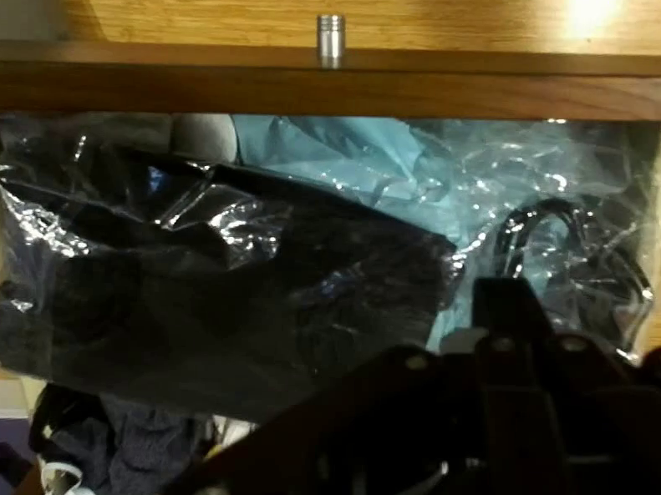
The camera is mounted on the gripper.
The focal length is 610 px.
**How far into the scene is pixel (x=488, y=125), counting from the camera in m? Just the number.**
0.26

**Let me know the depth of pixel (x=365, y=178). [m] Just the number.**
0.26

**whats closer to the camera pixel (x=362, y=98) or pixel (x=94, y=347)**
pixel (x=362, y=98)

